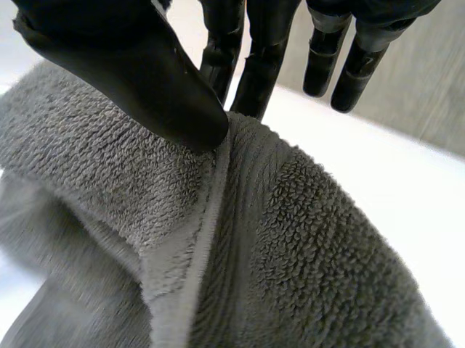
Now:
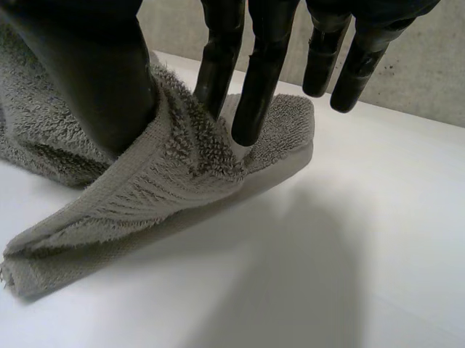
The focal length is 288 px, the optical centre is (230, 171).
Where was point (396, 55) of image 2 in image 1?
out of view
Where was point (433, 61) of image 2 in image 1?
out of view
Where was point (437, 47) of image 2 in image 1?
out of view
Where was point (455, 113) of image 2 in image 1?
out of view
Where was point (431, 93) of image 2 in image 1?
out of view
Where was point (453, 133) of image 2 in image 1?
out of view
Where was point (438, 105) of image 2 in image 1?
out of view
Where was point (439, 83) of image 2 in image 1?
out of view
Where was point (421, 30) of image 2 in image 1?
out of view
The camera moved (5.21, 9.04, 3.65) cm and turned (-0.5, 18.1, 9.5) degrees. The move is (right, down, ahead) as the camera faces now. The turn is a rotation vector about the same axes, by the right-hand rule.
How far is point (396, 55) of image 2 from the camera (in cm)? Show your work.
Match in image 1: out of view, so can't triangulate
Depth ≈ 54.7 cm
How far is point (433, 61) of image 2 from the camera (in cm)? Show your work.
Match in image 1: out of view, so can't triangulate
Depth ≈ 52.0 cm
